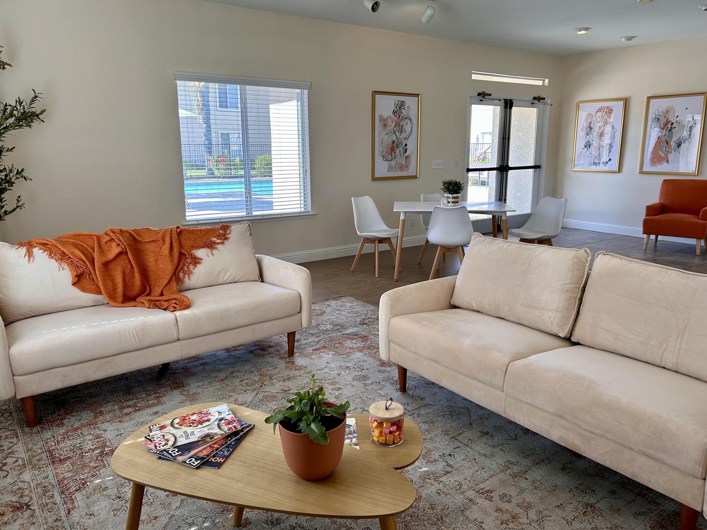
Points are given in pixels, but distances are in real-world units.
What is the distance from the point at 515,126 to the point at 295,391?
6.74 metres

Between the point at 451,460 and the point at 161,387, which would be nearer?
the point at 451,460

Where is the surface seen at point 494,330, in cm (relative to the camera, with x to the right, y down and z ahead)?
(68, 32, 245)

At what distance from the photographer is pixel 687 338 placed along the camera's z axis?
1938mm

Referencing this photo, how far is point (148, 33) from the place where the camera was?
15.1ft

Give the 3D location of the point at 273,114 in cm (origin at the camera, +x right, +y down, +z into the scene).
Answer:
(-88, -165, 552)

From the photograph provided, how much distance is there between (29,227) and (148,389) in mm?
2449

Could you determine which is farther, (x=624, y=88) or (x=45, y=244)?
(x=624, y=88)

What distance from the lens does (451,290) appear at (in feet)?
9.62

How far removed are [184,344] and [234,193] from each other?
2.85m

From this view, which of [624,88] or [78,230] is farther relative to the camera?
[624,88]

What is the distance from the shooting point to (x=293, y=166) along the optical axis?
5.75 m

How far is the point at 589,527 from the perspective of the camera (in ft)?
5.72

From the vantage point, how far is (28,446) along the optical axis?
227 cm

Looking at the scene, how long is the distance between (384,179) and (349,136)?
0.76 meters

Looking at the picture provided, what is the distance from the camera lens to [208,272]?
337cm

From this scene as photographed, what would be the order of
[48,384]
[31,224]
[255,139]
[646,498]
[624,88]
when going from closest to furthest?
[646,498] → [48,384] → [31,224] → [255,139] → [624,88]

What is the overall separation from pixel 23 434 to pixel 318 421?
1792mm

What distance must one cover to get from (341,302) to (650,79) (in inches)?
240

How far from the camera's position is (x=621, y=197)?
7898 mm

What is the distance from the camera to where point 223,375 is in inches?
119

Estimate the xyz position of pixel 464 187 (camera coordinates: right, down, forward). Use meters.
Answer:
(1.66, -1.16, 7.57)

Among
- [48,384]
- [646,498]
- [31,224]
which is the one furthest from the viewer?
[31,224]
